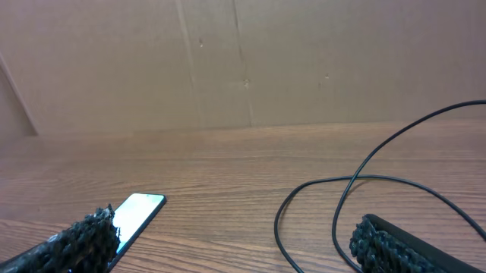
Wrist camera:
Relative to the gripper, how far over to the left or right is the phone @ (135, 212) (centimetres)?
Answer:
17.1 centimetres to the left
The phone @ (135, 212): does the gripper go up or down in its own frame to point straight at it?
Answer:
down
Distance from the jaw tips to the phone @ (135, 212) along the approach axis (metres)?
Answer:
roughly 0.235 metres
